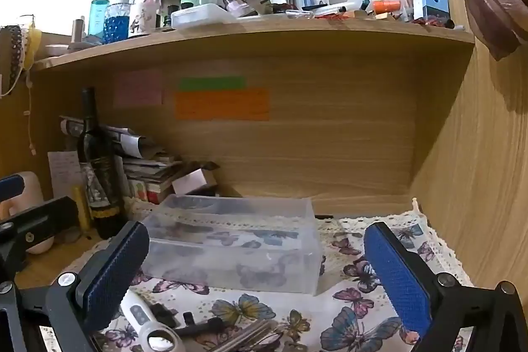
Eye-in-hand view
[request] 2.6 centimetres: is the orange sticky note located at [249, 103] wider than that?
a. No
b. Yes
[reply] b. Yes
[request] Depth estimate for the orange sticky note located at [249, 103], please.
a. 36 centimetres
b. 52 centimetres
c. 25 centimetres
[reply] b. 52 centimetres
